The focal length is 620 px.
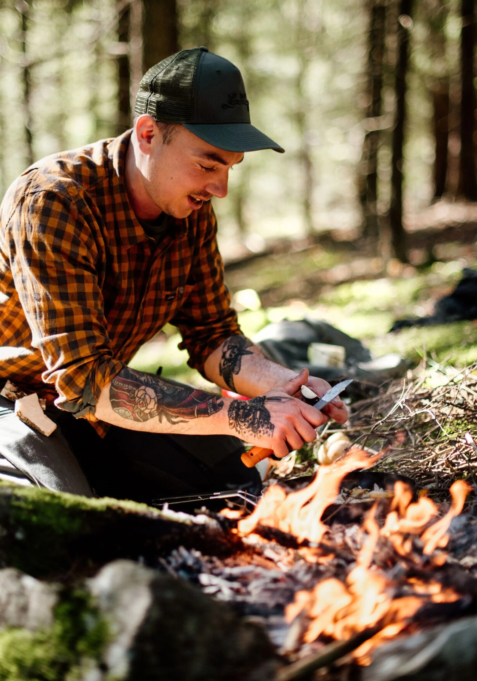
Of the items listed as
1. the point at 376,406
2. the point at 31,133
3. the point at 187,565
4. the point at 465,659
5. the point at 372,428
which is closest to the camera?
the point at 465,659

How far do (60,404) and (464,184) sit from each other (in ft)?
47.8

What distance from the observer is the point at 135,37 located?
25.1ft

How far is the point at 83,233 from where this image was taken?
8.16 ft

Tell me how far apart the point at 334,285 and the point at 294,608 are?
907 cm

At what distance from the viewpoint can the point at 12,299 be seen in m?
2.64

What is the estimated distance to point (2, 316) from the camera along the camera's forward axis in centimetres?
268

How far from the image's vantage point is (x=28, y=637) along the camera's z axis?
162 cm

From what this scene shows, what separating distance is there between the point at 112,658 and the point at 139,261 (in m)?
1.74

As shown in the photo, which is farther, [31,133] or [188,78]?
[31,133]

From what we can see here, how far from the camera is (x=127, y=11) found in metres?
9.84

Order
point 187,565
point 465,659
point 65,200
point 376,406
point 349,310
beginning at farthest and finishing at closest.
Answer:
point 349,310, point 376,406, point 65,200, point 187,565, point 465,659

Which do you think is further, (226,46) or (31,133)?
(226,46)

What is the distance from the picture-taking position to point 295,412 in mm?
2330

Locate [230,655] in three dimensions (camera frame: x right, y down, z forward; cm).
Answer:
(-2, 78, 157)

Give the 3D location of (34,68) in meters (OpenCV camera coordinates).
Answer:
(-4.14, -5.53, 12.47)

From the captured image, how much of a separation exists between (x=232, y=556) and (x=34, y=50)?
1412cm

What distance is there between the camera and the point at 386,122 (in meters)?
10.3

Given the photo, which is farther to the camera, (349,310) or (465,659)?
(349,310)

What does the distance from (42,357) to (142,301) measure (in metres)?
0.59

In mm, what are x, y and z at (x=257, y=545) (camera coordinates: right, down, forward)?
(66, 708, 2178)

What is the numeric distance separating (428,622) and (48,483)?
154 centimetres

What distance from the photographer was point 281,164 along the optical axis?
86.1ft
